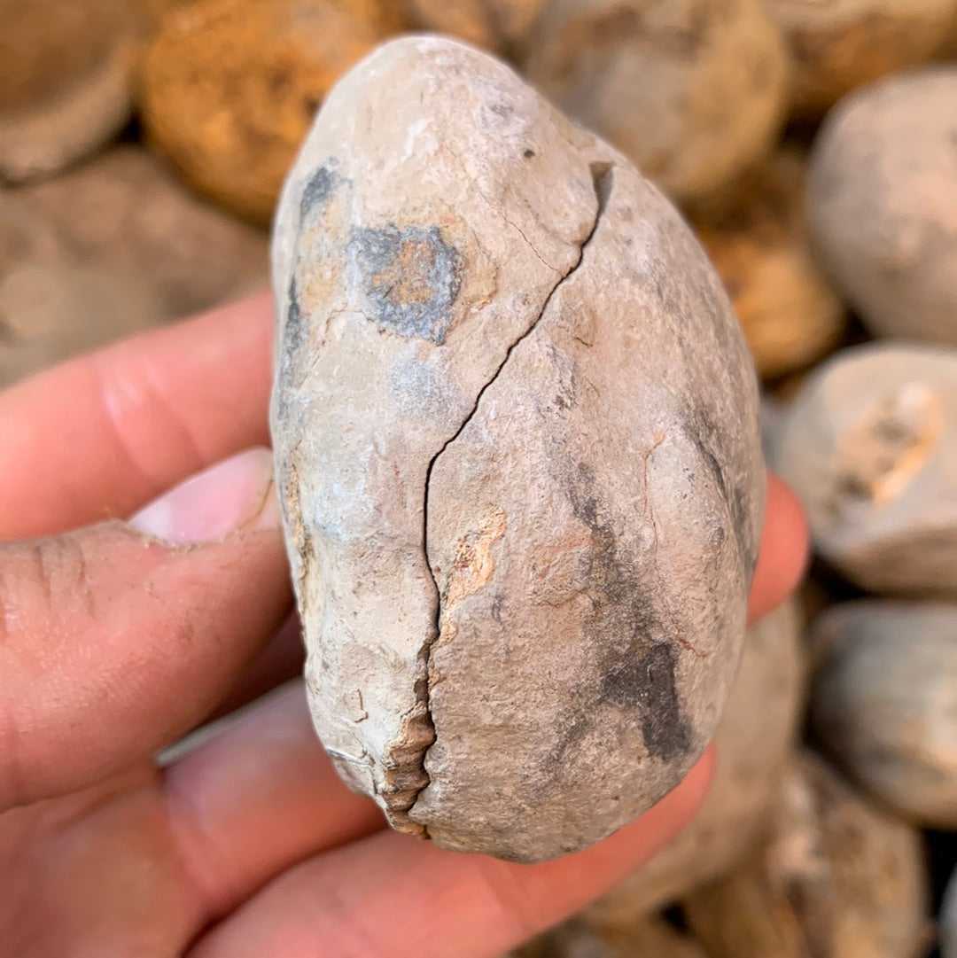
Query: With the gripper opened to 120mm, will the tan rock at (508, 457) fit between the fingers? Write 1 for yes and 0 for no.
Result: 1
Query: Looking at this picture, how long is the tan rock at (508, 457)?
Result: 88mm
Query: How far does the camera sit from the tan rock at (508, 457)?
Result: 144mm
